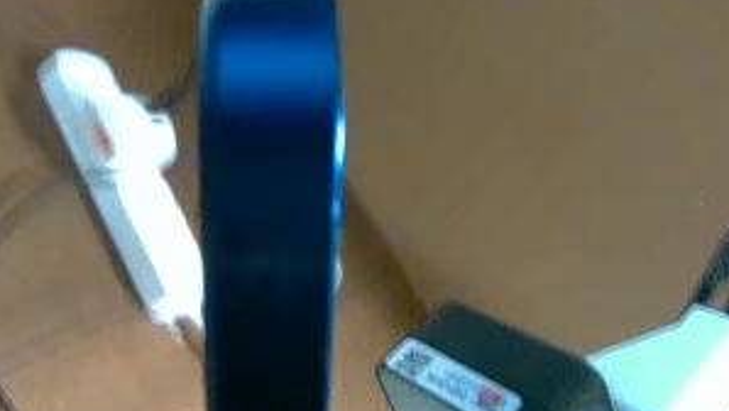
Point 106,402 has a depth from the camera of 46.5 cm.
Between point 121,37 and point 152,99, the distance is 6.4 cm.
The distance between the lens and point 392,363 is 16.7 cm.
